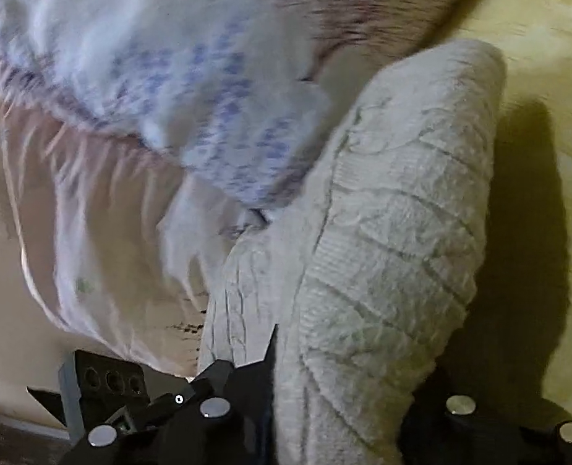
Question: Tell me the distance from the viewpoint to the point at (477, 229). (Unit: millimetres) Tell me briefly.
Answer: The estimated depth of the point at (477, 229) from the camera is 84 millimetres.

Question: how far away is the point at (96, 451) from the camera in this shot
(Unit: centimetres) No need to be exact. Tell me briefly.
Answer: From the lens, the point at (96, 451) is about 7 centimetres away.

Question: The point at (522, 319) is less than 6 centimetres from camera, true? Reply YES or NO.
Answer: NO

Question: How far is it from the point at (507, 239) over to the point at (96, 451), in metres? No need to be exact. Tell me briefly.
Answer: Between the point at (507, 239) and the point at (96, 451), the distance is 0.15 metres.

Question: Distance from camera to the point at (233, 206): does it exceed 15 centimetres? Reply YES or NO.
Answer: YES

